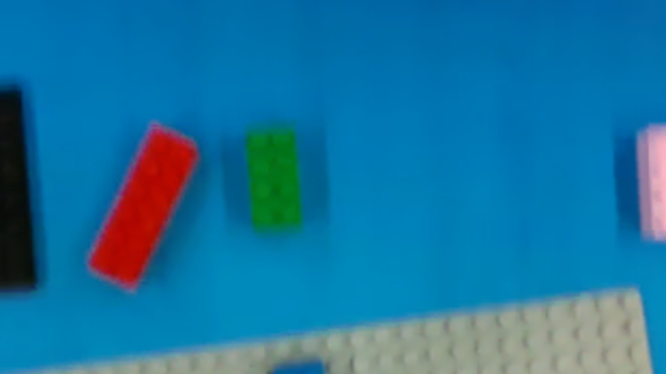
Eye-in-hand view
**Give the depth of the point at column 411, row 360 relative to the camera. (in m) A rough figure will do.**
Around 0.31 meters.

**In this picture, how far from the camera is the point at column 372, row 33, in m? A rough figure will do.**
Roughly 0.32 meters.

**I want to know how far the point at column 241, row 37 is from the camera. (in m) A rough figure will do.**
About 0.31 meters.

**How much distance separates the camera from the point at column 110, row 196, in m? A rough figure will do.**
It's roughly 0.31 meters from the lens.

**How much distance separates the camera from the point at column 619, row 310, in m? A rough figure will do.**
0.31 meters or so.

**Measure the straight-line distance from the point at column 110, row 196 to the point at column 286, row 181. (in m) A rough figure will do.**
I'd say 0.06 meters.

**How far from the point at column 241, row 37 is the point at column 56, row 87, in m? A rough figure will do.**
My estimate is 0.06 meters.

